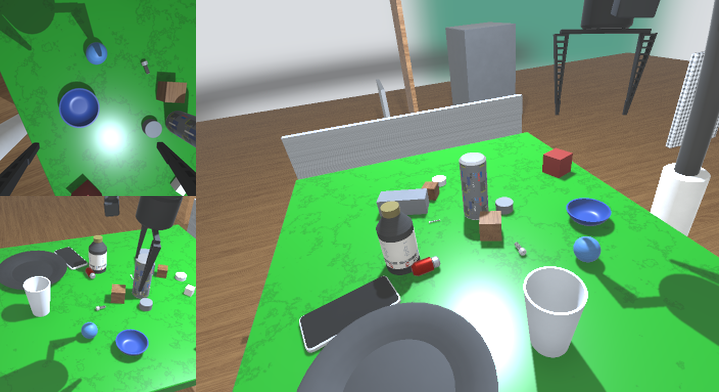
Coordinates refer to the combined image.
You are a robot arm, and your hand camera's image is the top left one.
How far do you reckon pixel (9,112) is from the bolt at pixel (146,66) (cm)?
91.3
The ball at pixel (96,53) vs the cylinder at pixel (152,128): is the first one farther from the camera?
no
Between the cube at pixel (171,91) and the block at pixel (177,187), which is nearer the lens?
cube
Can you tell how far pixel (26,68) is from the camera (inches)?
13.3
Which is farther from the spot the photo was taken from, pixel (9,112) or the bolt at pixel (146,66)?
pixel (9,112)
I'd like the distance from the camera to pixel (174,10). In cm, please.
34.7
